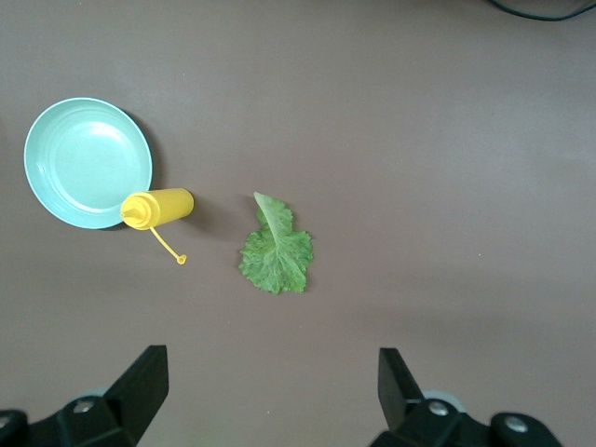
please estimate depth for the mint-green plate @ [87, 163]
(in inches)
22.3 inches
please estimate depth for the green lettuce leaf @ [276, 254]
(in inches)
22.3 inches
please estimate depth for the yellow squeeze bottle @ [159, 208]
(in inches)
17.6 inches
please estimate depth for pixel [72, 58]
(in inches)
21.6 inches
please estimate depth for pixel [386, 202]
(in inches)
22.4 inches
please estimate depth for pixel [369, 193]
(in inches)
22.4 inches
